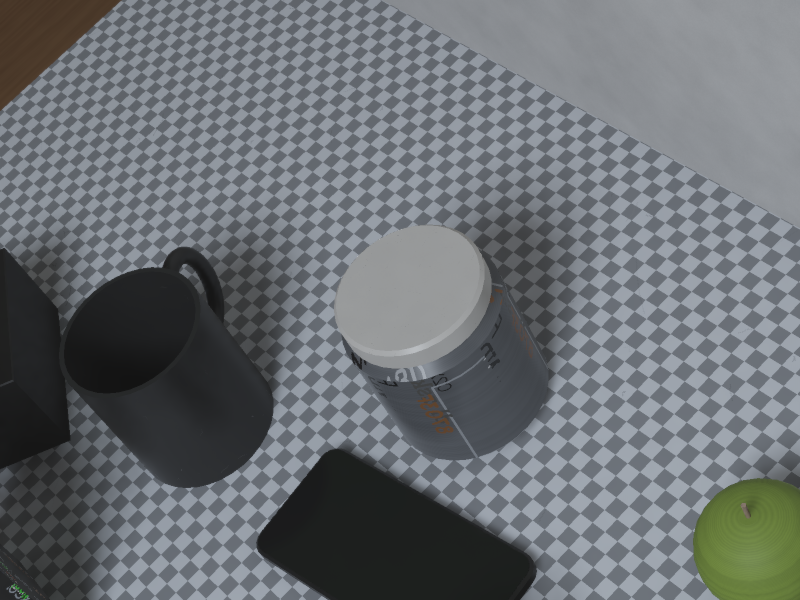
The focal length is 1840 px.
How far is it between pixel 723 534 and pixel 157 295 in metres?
0.363

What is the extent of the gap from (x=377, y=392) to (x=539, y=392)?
3.51 inches

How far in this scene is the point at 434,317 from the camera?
0.915 metres

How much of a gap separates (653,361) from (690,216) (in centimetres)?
9.6

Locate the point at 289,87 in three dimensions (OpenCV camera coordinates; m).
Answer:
(-0.073, -0.140, 1.214)

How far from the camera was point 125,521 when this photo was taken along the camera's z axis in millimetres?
1049

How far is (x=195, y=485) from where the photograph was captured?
3.422ft

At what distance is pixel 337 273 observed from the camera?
3.612 feet

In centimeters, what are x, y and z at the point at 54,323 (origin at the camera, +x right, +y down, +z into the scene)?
(-21.6, 1.5, 115.3)

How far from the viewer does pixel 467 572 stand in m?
0.936

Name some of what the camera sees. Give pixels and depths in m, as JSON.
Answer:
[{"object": "phone", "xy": [386, 541], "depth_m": 0.966}]

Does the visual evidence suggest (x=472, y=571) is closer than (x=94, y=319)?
Yes

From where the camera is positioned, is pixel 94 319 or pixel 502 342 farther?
pixel 94 319

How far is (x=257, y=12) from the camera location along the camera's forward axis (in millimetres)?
1271

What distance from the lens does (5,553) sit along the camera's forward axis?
1024 mm

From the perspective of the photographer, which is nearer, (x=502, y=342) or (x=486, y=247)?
(x=502, y=342)

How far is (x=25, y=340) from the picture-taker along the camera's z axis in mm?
1094

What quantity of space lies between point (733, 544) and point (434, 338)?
7.00 inches
